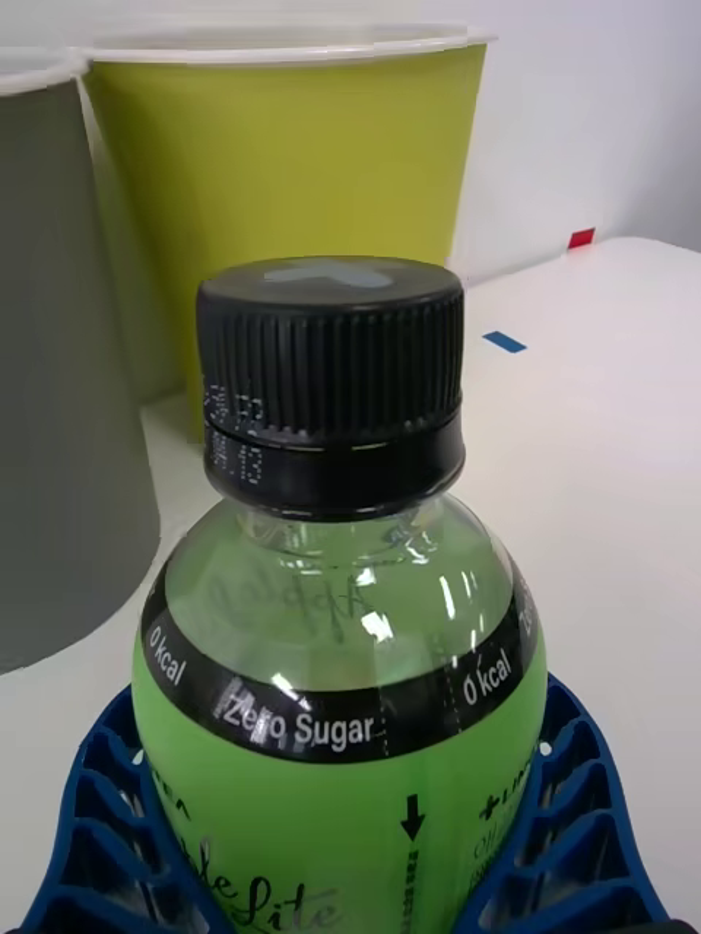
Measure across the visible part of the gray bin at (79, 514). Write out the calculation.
Real size ≈ 24.4 cm
Edges: (79, 63), (79, 638)
Apparent size = 638 - 63 = 575 px
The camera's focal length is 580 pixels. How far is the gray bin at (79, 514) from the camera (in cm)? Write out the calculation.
Distance = focal length × real size / apparent size = 580 × 24.4 / 575 = 24.6 cm
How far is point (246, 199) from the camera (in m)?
0.245
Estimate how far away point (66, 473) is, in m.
0.237
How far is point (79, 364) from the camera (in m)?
0.225
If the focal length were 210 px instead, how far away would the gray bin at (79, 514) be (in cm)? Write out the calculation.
Distance = focal length × real size / apparent size = 210 × 24.4 / 575 = 8.9 cm
